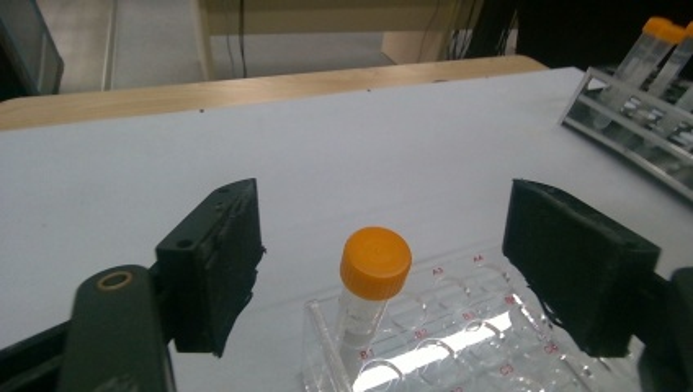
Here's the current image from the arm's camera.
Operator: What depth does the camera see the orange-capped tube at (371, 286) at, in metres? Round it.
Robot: 0.10m
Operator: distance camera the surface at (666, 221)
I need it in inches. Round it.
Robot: 13in
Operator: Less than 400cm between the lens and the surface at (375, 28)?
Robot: yes
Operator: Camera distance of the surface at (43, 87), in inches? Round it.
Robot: 52in
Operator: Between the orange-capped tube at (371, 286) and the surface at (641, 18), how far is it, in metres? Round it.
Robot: 1.31m
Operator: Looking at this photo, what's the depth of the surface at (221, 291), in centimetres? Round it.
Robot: 7cm
